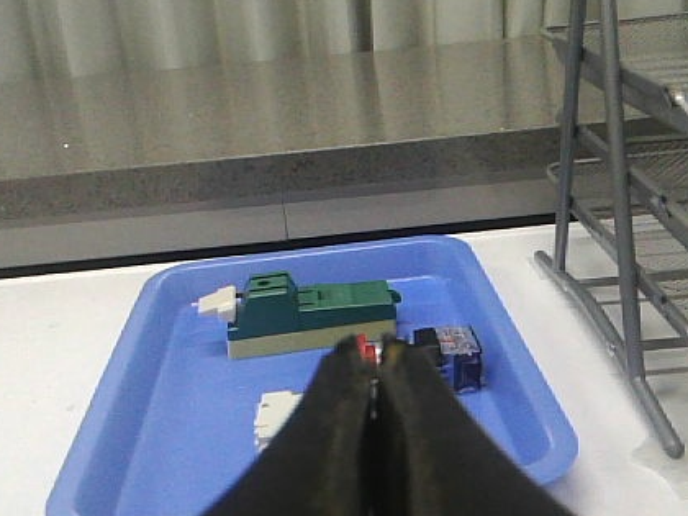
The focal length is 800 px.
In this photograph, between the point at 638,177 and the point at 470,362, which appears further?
the point at 470,362

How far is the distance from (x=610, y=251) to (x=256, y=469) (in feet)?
1.54

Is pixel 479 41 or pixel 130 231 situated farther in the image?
pixel 479 41

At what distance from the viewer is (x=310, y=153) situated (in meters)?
0.73

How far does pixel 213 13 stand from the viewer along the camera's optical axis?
51.16 inches

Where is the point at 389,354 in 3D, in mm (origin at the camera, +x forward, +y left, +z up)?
(117, -7, -14)

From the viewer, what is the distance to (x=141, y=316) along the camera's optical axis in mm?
590

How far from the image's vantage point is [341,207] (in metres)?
0.76

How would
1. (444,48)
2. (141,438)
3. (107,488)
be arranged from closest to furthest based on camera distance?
1. (107,488)
2. (141,438)
3. (444,48)

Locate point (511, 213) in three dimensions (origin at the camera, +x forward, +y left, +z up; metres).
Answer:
(0.765, -0.161, 0.042)

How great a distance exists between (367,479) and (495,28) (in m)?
1.26

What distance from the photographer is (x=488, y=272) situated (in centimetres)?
67.2

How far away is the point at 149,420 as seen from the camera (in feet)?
1.68

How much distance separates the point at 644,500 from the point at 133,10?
3.718ft

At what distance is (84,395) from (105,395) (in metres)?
0.07

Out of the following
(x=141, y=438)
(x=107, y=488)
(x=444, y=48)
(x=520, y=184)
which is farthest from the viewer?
(x=444, y=48)

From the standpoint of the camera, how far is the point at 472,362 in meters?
0.50

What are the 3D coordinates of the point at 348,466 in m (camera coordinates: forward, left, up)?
(0.088, 0.000, -0.022)

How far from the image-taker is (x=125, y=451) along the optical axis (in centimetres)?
47.1

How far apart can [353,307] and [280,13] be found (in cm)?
84.4

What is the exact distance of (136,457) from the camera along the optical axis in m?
0.48

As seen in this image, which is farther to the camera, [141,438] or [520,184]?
[520,184]

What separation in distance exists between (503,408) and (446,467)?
406mm
